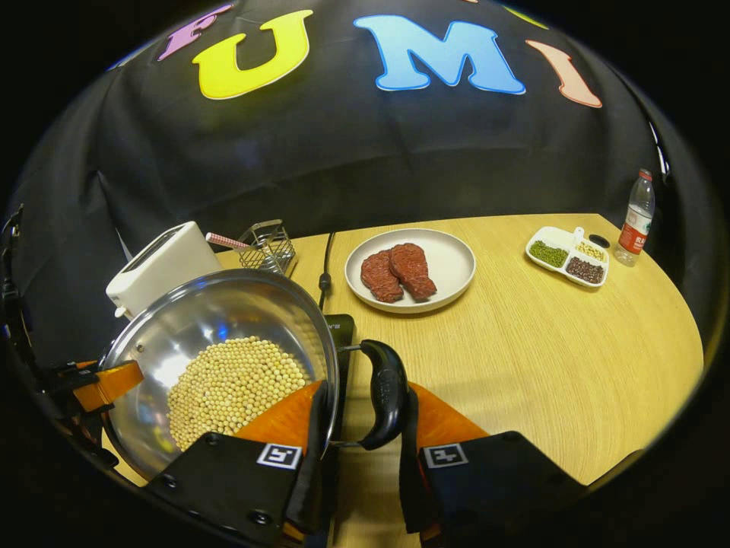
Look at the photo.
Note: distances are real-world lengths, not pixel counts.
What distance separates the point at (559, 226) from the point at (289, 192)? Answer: Around 0.660 metres.
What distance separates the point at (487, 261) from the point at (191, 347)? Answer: Around 0.466 metres.
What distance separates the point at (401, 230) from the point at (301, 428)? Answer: Around 0.421 metres.
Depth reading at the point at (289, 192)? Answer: Around 0.540 metres.
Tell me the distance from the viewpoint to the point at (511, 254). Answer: Around 0.390 metres.
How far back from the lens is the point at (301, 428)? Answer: Around 0.083 metres.
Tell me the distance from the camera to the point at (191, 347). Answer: Around 0.221 metres.
